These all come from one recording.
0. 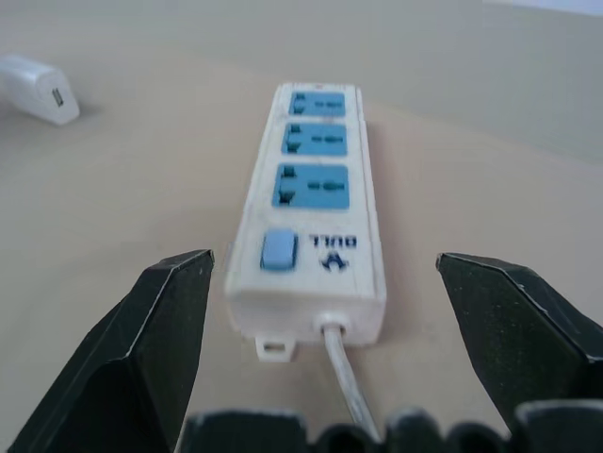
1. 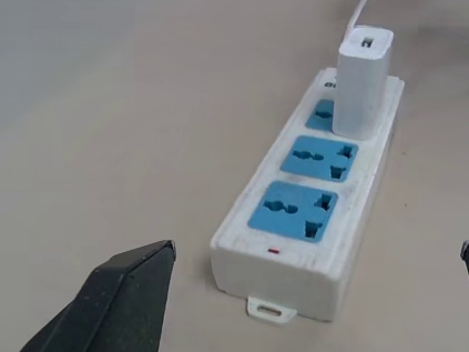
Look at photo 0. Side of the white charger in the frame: left.
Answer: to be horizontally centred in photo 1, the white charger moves left.
